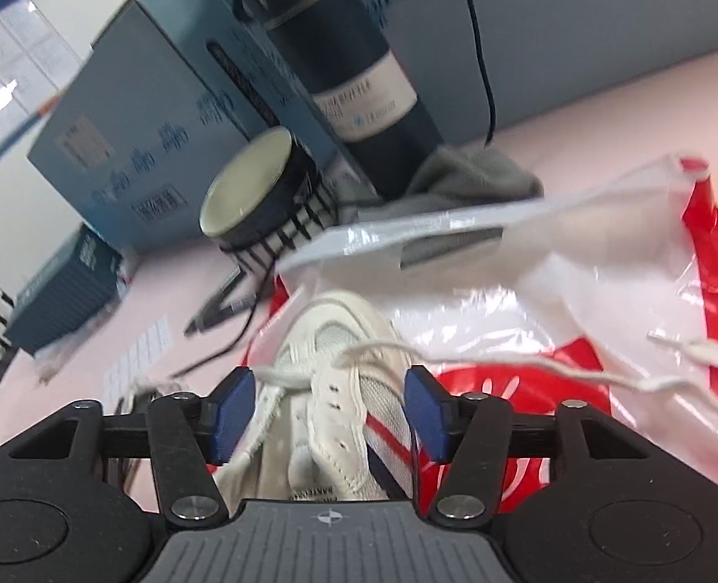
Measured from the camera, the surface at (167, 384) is 15.1 inches away.
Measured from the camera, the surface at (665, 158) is 7.9 inches away.
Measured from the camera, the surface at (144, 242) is 27.0 inches away.
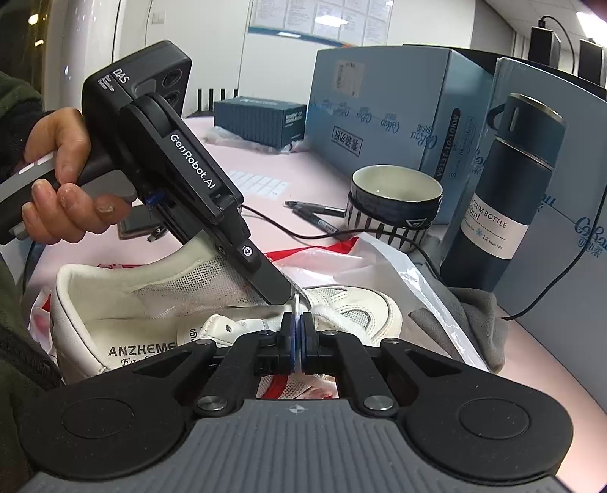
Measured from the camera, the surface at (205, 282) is 6.7 inches away.
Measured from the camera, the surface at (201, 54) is 59.7 inches away.
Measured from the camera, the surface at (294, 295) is 7.1 inches away.
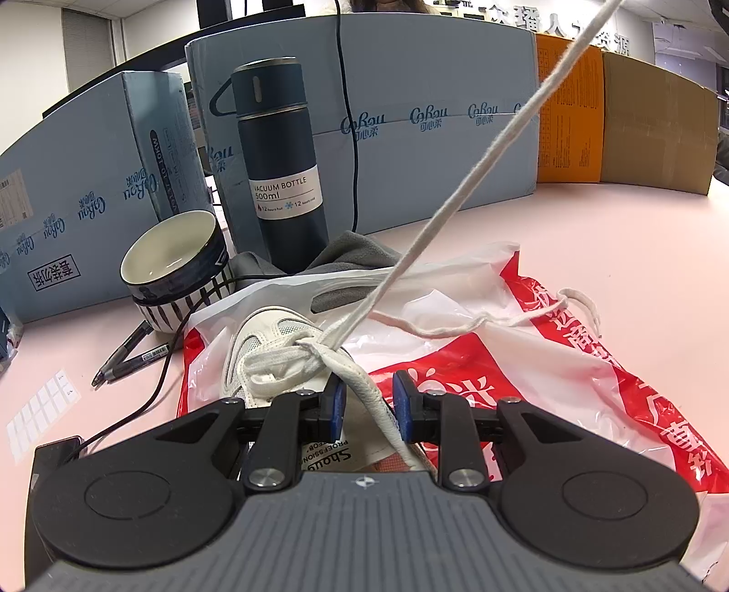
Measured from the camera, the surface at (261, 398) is 6.2 inches away.
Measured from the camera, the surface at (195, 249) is 13.2 inches away.
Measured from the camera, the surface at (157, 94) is 12.5 inches away.
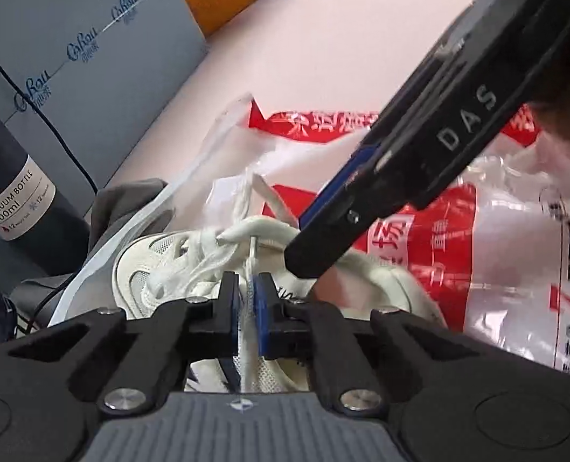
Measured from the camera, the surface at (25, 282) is 12.0 inches away.
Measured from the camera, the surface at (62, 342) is 3.1 inches away.
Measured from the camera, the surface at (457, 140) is 4.2 inches away.
